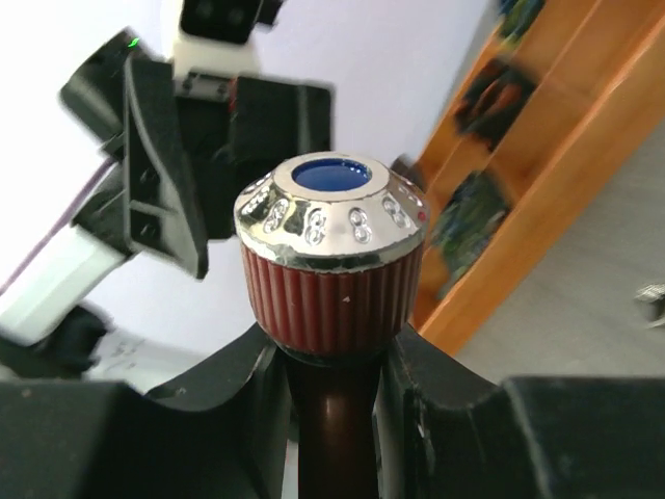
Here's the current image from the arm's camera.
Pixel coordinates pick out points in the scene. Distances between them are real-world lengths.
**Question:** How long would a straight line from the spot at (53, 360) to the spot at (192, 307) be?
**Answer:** ~37.5 cm

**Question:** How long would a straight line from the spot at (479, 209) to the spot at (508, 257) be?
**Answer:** ~4.9 cm

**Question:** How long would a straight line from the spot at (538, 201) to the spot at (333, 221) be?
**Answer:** ~31.2 cm

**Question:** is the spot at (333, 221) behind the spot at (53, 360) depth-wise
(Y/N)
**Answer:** N

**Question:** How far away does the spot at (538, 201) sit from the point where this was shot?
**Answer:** ~34.5 cm

